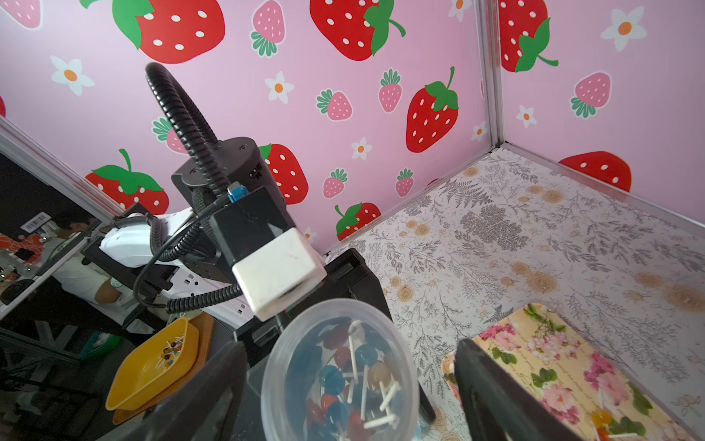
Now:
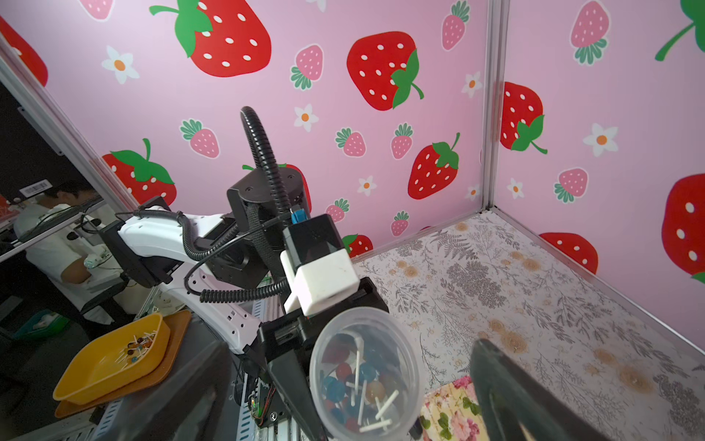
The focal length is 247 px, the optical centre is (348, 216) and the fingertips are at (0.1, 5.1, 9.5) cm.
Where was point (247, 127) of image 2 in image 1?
[153, 93]
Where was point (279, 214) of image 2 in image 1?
[217, 197]
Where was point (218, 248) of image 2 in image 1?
[181, 244]
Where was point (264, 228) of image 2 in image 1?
[205, 215]
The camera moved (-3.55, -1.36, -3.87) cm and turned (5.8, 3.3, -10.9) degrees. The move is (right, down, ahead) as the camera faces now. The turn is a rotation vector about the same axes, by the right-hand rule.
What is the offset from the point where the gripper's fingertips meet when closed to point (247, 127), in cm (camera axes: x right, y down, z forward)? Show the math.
Match in image 1: (153, 93)
Lens distortion: small
Corrected for the turn = (153, 93) rotated by (-5.8, -3.3, 10.9) degrees = (165, 83)
Parallax in x = 165 - 247 = -82 px
Pixels from centre = 165 - 348 = -183 px
Depth = (focal length · move right - pixels from centre · move ahead) / parallax = (247 · (-3.55) - (-183) · (-3.87)) / (-82) = (-876.85 - 708.21) / (-82) = -1585.06 / (-82) = 19.3 cm
Right of the camera ≈ -7.9 cm
Down from the camera ≈ -6.5 cm
Offset = (right, down, depth) - fingertips = (-7.9, -6.5, 19.3) - (0.1, 5.1, 9.5) = (-8.0, -11.6, 9.8) cm
Between the fingers? no
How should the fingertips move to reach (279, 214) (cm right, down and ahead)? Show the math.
Match in image 1: (217, 197)
Lens distortion: small
Corrected for the turn = (217, 197) rotated by (-5.8, -3.3, 10.9) degrees = (203, 195)
Parallax in x = 203 - 279 = -76 px
Pixels from centre = 203 - 348 = -145 px
Depth = (focal length · move right - pixels from centre · move ahead) / parallax = (247 · (-3.55) - (-145) · (-3.87)) / (-76) = (-876.85 - 561.15) / (-76) = -1438 / (-76) = 18.9 cm
Right of the camera = (x - centre x) · depth / focal length = (279 - 348) · 18.9 / 247 = -5.3 cm
Down from the camera = (y - centre y) · depth / focal length = (214 - 216) · 18.9 / 247 = -0.2 cm
Offset = (right, down, depth) - fingertips = (-5.3, -0.2, 18.9) - (0.1, 5.1, 9.5) = (-5.4, -5.3, 9.4) cm
Between the fingers? no
